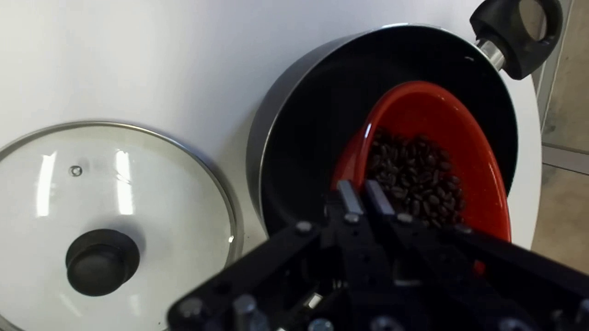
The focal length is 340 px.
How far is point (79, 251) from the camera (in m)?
0.29
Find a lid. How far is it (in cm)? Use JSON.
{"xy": [117, 219], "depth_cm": 33.0}
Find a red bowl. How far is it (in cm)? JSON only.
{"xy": [418, 109], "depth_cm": 21.9}
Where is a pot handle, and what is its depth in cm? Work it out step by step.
Location: (495, 19)
Edge pixels: (477, 39), (558, 39)
Apparent span = 558 − 477 = 81 px
True span ≈ 6.9 cm
Depth = focal length × true span ÷ apparent span = 340 × 6.9 ÷ 81 = 29.0 cm
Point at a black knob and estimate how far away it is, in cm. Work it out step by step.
Location: (103, 252)
Edge pixels: (102, 229), (102, 295)
Apparent span = 295 − 229 = 66 px
True span ≈ 5.7 cm
Depth = focal length × true span ÷ apparent span = 340 × 5.7 ÷ 66 = 29.4 cm
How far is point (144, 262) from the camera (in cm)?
34.9
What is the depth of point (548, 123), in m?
1.42
